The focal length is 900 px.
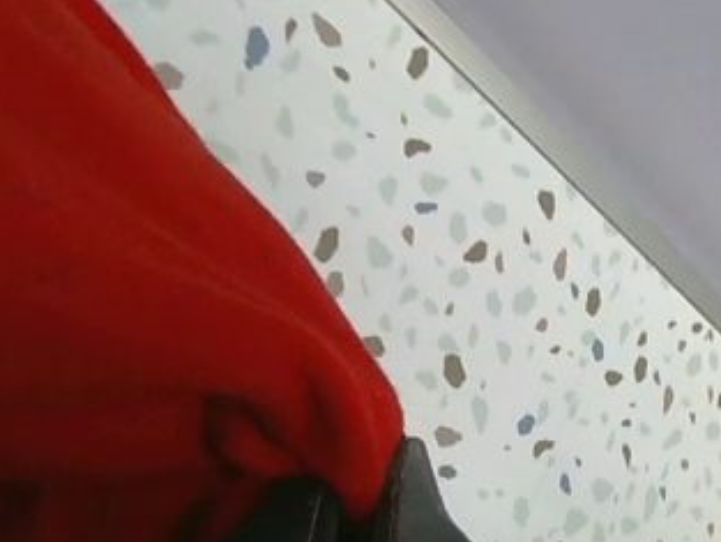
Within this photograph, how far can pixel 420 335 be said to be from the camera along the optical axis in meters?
0.503

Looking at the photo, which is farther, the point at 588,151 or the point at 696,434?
the point at 696,434

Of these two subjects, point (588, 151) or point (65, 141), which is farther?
point (588, 151)

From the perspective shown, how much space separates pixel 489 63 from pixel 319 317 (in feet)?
1.430

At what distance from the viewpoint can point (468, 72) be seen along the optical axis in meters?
0.527

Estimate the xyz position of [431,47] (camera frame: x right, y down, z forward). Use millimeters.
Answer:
(41, -126, 510)

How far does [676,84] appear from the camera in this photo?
0.496 m

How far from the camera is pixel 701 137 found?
0.529 m

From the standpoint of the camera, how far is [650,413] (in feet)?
2.058

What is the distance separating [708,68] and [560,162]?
12.3 cm

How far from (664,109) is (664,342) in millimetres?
192

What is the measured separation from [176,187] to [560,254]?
0.461 meters

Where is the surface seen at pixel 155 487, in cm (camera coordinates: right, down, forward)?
(-2.9, 3.1, 13.0)

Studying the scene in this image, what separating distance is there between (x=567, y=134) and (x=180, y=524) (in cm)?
49.0

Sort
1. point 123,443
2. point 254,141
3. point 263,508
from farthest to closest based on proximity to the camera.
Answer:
point 254,141 → point 123,443 → point 263,508

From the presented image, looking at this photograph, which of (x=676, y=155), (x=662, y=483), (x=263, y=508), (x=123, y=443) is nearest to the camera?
(x=263, y=508)

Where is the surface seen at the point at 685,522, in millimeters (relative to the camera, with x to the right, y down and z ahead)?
(244, 188, 652)

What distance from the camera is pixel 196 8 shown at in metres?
0.427

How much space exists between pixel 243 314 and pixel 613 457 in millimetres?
531

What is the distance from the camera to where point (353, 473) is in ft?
0.376

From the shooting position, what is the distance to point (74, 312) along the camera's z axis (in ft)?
0.396

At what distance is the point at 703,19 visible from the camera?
1.448ft
